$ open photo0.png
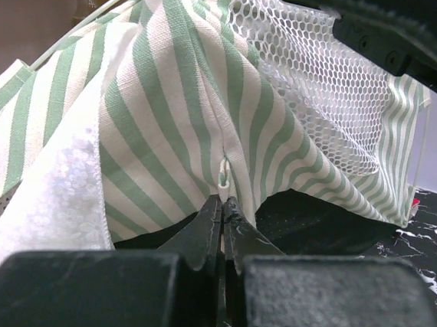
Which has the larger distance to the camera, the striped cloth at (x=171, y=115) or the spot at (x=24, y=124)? The spot at (x=24, y=124)
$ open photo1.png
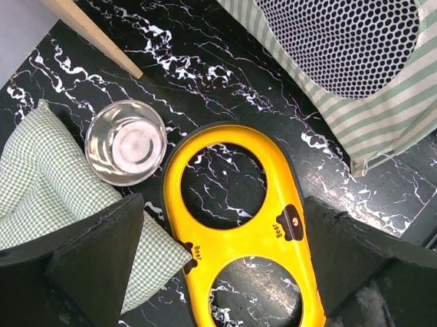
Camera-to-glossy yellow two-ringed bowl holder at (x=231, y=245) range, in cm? 41.6 cm
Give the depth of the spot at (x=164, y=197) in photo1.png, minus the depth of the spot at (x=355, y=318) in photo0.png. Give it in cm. 45.0 cm
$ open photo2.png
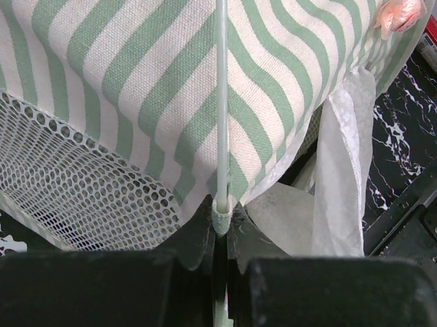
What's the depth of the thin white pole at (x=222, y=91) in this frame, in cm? 11.1 cm
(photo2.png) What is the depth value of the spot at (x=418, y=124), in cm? 59.2 cm
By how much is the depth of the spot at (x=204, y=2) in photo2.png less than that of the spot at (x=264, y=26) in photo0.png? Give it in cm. 6.8 cm
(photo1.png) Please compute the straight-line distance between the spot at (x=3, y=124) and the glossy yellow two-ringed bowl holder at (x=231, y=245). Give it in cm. 48.7 cm
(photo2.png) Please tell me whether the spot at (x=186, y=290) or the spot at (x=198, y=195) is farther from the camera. The spot at (x=198, y=195)
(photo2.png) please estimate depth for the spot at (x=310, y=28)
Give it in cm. 15.6 cm
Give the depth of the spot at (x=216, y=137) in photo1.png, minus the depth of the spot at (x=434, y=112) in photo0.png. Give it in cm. -14.3 cm
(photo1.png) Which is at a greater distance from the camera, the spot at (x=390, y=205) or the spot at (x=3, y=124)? The spot at (x=3, y=124)
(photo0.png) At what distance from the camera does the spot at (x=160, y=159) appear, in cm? 15.6 cm
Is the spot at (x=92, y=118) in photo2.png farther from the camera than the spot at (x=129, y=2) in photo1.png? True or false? False
